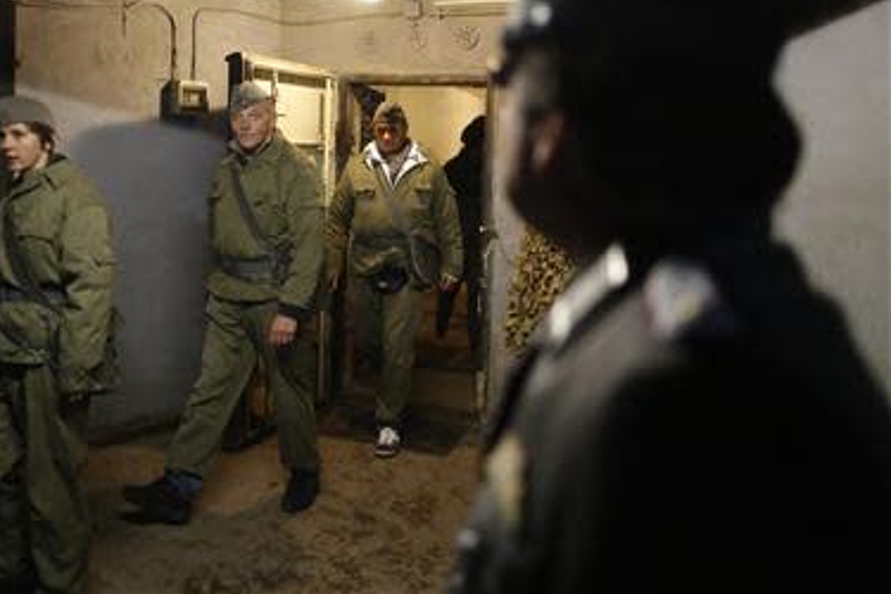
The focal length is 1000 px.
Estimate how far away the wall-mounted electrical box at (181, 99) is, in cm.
565.6
